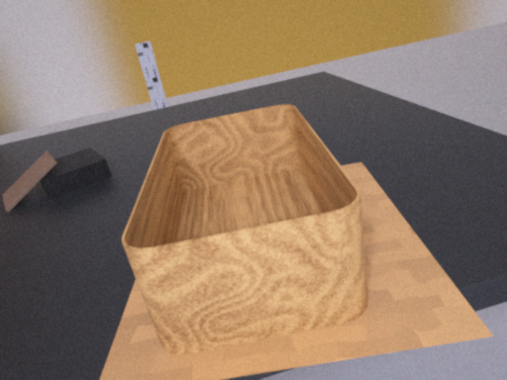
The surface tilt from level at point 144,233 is 90 deg.
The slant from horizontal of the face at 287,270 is 90 deg.
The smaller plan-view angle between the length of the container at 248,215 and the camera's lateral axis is 85 deg.
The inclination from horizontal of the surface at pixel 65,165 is 0 deg.
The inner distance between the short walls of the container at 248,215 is 0.30 meters.
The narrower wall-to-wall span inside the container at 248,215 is 0.17 meters.
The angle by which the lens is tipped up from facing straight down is 65 deg.
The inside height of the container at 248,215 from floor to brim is 0.09 meters.
